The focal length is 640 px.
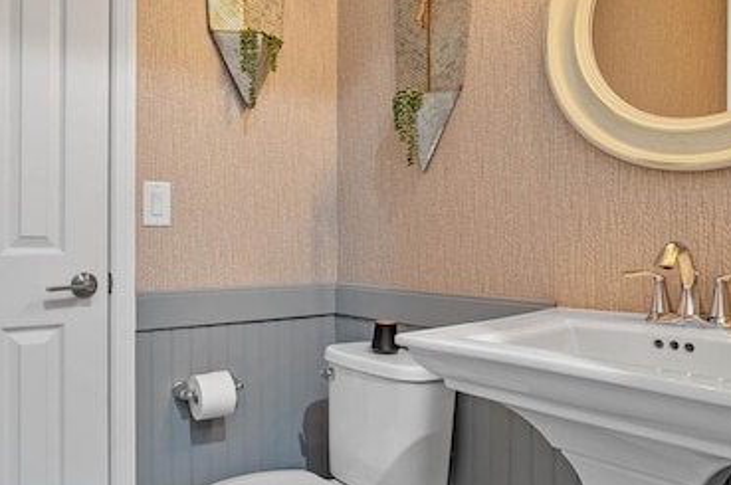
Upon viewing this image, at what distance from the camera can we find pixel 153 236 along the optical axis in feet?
5.47

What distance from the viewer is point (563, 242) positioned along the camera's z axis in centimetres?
145

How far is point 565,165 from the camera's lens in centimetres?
145

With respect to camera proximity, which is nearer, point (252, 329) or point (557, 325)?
point (557, 325)

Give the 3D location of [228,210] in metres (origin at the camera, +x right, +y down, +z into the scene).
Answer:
(-0.40, -0.09, 1.81)

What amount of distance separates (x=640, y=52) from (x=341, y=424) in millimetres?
1097

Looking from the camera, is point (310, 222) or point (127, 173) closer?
point (127, 173)

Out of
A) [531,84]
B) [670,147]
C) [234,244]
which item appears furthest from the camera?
[234,244]

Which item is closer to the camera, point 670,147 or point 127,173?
point 670,147

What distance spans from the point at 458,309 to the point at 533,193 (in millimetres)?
355

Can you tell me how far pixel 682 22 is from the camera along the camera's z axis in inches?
51.2

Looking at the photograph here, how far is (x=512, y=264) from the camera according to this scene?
155cm

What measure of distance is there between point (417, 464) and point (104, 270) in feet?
3.00

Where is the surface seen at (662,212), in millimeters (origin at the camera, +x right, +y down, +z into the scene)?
(579, -58, 1302)

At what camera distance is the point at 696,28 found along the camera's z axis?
1.28m

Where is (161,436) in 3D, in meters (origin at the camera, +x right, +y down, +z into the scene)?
(-0.55, 0.52, 1.68)

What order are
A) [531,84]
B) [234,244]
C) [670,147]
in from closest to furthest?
[670,147] < [531,84] < [234,244]

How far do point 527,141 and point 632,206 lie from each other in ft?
0.97

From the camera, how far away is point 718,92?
1230mm

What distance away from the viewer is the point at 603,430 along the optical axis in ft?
3.22

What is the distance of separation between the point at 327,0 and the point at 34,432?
1511 millimetres

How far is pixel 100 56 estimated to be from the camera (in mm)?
1564

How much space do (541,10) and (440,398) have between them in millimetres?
936
